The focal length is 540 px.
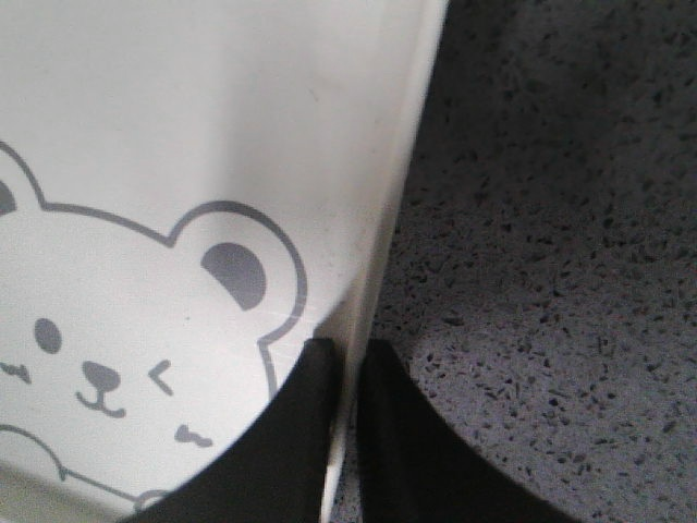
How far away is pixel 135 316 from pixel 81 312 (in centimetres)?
1.6

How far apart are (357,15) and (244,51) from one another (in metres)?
0.023

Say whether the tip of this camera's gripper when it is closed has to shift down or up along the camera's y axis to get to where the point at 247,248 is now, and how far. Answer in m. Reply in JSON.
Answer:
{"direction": "up", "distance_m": 0.028}

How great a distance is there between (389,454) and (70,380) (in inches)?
4.77

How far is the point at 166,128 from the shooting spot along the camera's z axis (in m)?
0.115

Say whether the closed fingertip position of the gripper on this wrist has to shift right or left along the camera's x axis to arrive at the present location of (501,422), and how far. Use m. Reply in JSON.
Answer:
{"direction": "right", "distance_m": 0.038}

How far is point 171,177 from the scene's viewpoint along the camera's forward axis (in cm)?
12.0

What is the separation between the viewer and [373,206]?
0.365 feet

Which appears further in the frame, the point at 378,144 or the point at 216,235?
the point at 216,235

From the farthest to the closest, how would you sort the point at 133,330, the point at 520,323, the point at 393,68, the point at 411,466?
1. the point at 133,330
2. the point at 520,323
3. the point at 393,68
4. the point at 411,466

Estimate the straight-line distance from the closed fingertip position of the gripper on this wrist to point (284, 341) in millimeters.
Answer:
24

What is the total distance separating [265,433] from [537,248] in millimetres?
76

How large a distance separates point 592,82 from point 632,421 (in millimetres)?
77

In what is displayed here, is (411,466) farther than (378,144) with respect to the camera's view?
No

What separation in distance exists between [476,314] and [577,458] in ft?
0.140

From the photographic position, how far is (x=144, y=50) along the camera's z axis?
0.108m

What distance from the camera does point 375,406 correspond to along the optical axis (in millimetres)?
88

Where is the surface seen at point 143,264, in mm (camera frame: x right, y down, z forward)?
(-54, 7, 143)

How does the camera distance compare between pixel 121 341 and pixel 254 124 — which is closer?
pixel 254 124

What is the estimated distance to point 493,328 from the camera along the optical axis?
130 millimetres

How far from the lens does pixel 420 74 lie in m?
0.104

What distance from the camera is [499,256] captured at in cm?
12.6

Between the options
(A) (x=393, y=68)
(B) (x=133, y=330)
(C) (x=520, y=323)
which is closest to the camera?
(A) (x=393, y=68)

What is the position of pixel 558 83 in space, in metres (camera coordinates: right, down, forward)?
(0.045, -0.033, 0.116)

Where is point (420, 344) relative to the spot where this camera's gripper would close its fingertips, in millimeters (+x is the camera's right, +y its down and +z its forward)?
(18, -4, 15)

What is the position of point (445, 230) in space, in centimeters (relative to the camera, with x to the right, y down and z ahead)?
(2.3, -0.2, 12.8)

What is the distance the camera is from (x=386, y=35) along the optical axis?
10.2 cm
